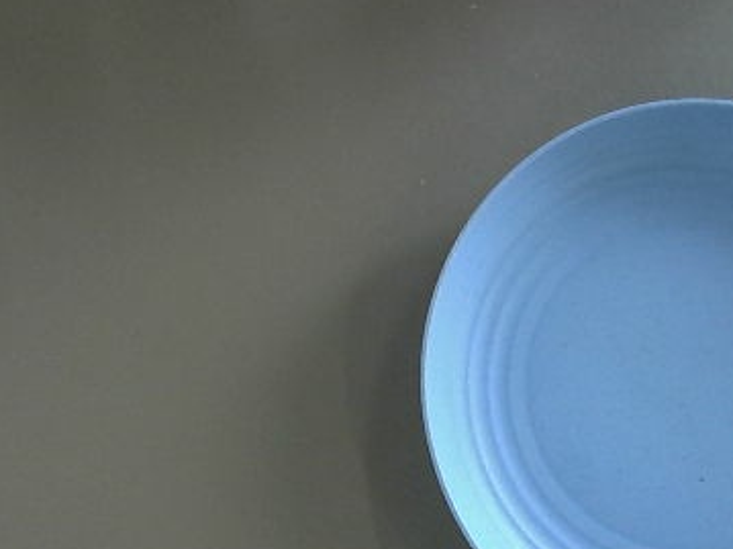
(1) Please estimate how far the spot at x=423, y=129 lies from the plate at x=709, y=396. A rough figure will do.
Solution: approximately 16 cm
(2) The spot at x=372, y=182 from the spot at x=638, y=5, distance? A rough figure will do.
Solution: approximately 14 cm
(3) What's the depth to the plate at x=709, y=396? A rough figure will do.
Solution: approximately 38 cm
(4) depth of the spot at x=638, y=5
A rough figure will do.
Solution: approximately 42 cm
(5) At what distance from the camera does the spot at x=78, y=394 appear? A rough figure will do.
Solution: approximately 38 cm
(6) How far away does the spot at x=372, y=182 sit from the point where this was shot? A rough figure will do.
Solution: approximately 40 cm
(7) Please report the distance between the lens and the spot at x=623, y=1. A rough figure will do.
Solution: approximately 42 cm
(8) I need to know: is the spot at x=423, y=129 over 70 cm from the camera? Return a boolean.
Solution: false
